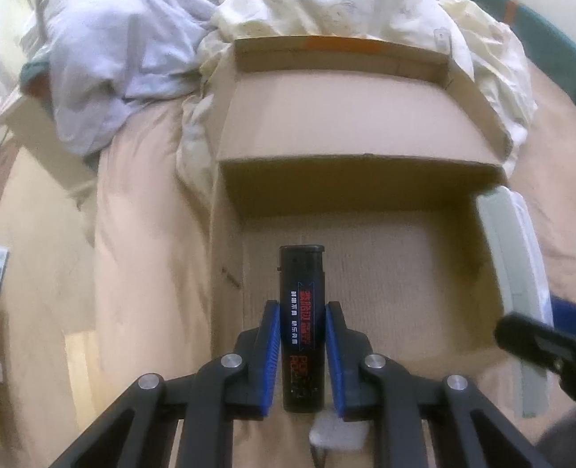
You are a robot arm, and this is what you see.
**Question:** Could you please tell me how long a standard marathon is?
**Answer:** About 42.2 kilometres

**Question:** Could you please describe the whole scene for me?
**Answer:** A gripper with blue jaws holds a slim black object with red markings in front of an open, empty cardboard box. The box rests on peach-coloured fabric, with rumpled pale blue and cream cloth behind it. On the right, a dark gripper with a blue part is next to a long white object.

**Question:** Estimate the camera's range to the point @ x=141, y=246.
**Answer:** 0.300 meters.

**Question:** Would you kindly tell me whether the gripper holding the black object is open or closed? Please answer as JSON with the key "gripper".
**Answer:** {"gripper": "closed"}

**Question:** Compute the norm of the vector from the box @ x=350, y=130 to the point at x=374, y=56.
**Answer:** 0.154 meters.

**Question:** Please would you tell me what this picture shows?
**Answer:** It shows a robotic gripper holding a slim black object with red markings in front of an open cardboard box on peach-coloured fabric.

